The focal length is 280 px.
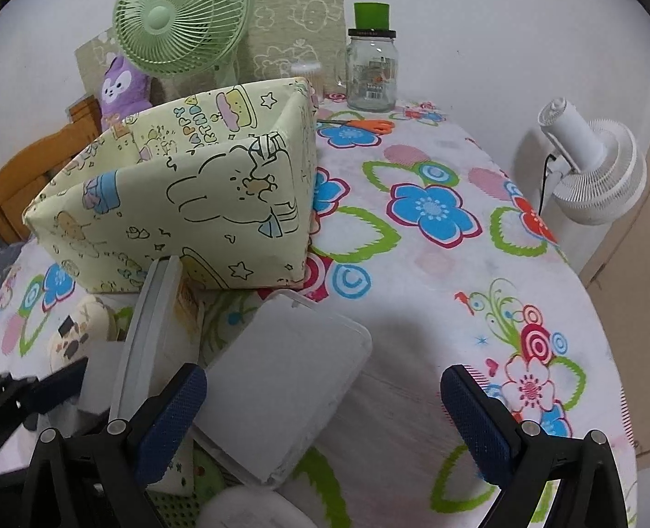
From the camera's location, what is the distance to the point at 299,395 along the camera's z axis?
10.7 cm

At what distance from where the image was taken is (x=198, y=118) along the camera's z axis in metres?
0.22

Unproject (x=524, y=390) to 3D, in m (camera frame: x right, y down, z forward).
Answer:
(0.114, 0.069, 0.119)

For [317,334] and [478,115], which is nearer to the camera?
[317,334]

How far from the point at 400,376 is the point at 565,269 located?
0.18 meters

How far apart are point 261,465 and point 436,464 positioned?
81mm

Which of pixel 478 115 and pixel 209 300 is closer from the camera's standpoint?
pixel 209 300

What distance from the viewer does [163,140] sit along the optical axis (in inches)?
9.24

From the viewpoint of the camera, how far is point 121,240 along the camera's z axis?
0.13 meters

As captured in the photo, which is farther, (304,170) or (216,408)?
(304,170)

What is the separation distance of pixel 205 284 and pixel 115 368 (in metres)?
0.08

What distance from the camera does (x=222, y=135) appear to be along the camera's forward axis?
23.2cm

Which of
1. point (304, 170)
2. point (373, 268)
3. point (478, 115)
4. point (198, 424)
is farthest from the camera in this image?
point (478, 115)

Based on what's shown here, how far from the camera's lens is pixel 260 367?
0.381 feet

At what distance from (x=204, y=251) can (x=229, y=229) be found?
2.3 cm

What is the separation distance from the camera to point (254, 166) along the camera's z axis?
0.353ft

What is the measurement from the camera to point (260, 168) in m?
0.11

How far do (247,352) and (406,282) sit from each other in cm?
10.6

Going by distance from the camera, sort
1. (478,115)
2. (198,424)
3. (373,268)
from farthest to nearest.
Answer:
(478,115) → (373,268) → (198,424)

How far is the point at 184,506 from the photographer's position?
0.273ft

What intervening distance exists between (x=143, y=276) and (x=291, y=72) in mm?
427

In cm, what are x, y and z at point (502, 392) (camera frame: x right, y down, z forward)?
(9.8, 6.8, 12.0)

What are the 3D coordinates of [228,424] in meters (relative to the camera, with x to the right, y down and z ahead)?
(-0.041, 0.066, 0.099)
